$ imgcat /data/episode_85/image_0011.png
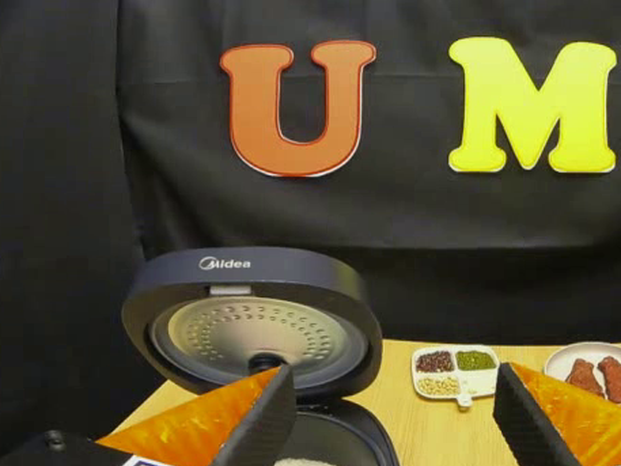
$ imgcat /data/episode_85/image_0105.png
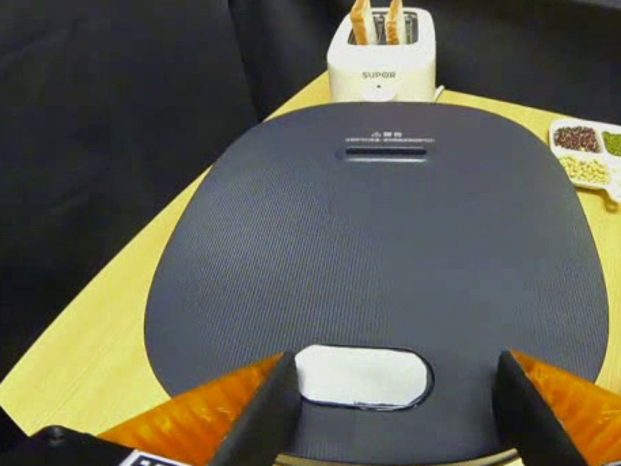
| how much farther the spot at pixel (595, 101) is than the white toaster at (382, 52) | 175 mm |
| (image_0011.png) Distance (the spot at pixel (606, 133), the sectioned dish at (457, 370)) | 560 mm |
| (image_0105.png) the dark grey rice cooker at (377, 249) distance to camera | 193 mm |
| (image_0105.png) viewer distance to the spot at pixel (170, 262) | 211 mm |
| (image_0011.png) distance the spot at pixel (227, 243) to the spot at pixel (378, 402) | 499 mm |
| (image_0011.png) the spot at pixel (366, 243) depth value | 842 mm |
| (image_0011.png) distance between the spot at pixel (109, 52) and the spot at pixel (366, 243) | 712 mm |
